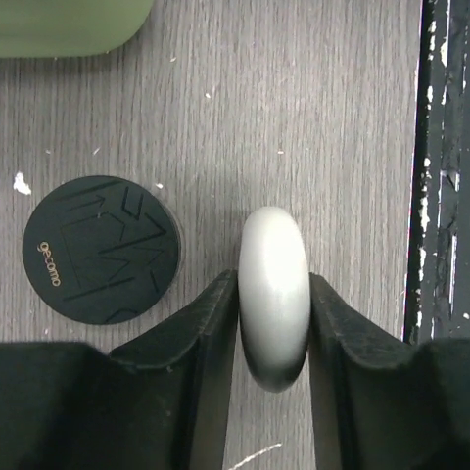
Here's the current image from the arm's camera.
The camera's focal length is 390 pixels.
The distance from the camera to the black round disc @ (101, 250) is 15.6cm.
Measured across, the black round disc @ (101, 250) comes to 6.2cm.
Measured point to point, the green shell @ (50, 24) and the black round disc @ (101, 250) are 8.2cm apart.
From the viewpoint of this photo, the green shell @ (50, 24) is 13.0cm away.
